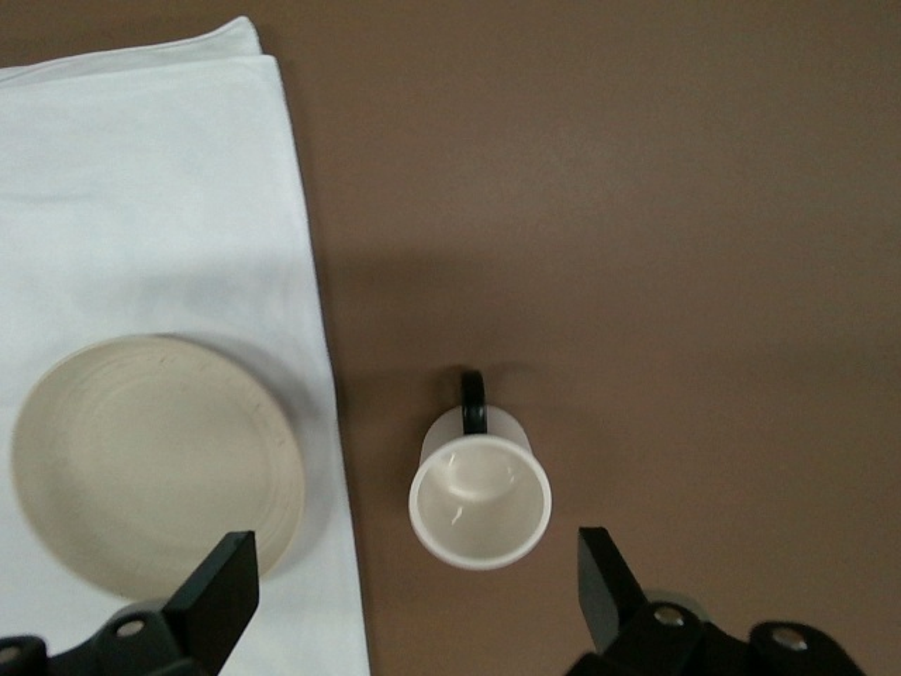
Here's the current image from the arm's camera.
Query: whats the distance gripper tips -> the cup
[mm]
Result: 293
Query: How far are the pincers' tips from the plate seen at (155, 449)? [mm]
Result: 353
